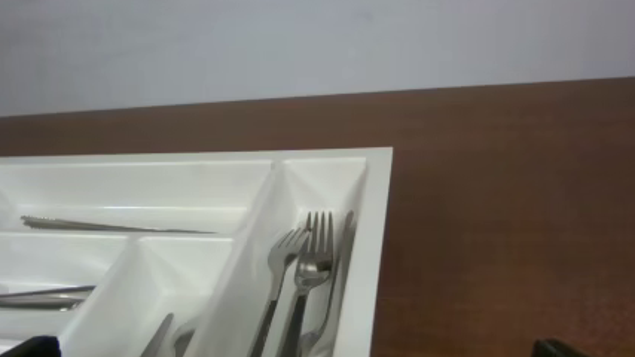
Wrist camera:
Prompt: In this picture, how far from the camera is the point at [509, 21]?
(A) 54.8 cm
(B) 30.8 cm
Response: A

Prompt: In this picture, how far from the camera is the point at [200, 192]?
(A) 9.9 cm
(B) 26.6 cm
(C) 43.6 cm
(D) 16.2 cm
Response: C

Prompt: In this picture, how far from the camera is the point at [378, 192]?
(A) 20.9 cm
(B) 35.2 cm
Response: B

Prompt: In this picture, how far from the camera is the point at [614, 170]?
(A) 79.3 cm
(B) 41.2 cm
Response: B

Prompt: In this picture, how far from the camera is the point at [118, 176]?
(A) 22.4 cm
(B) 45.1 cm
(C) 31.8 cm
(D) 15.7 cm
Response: B

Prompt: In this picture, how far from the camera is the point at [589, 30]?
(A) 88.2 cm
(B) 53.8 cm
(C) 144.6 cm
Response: B

